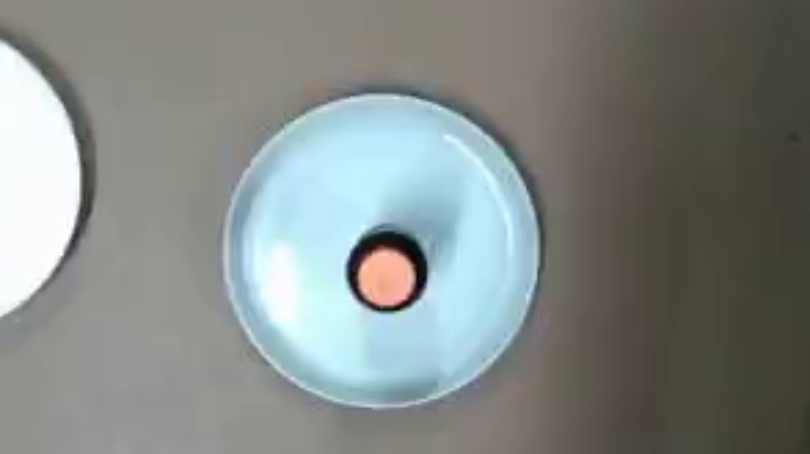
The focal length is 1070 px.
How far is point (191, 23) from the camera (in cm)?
63.4
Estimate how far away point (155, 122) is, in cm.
63.9
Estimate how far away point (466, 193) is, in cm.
63.7
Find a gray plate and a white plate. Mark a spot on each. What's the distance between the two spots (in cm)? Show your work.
Gray plate: pixel (450, 353), depth ~ 64.2 cm
White plate: pixel (12, 133), depth ~ 62.6 cm
Offset across the image ~ 28.9 cm
Depth offset = 64.2 - 62.6 = 1.6 cm
Distance = sqrt(offset across the image**2 + depth offset**2) = sqrt(28.9**2 + 1.6**2) = 28.9 cm
